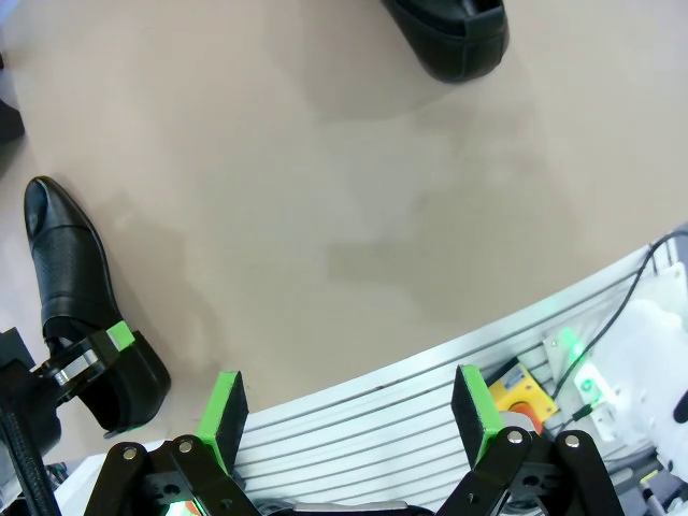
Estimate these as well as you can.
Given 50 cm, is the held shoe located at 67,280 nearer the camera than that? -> Yes
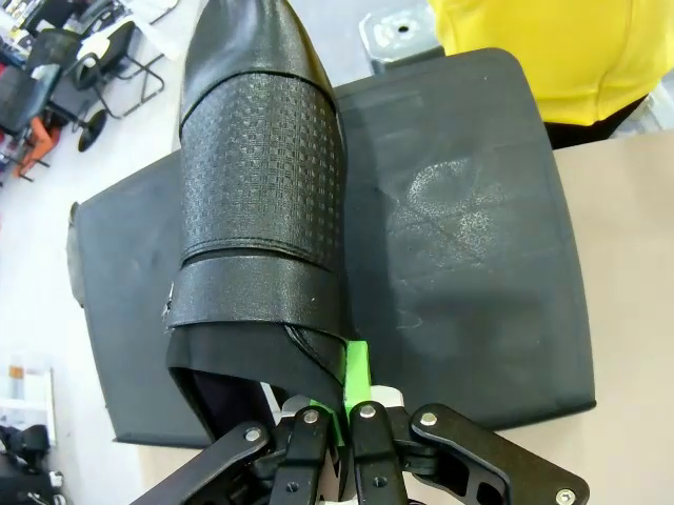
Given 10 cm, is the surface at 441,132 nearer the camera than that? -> No
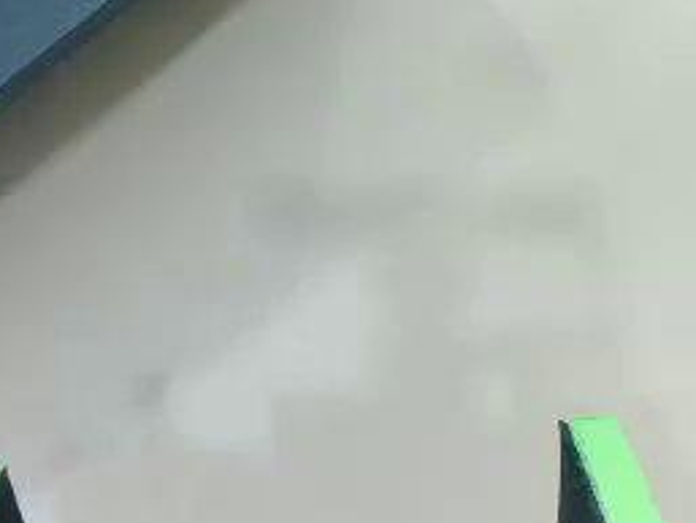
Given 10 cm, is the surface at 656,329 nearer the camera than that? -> No
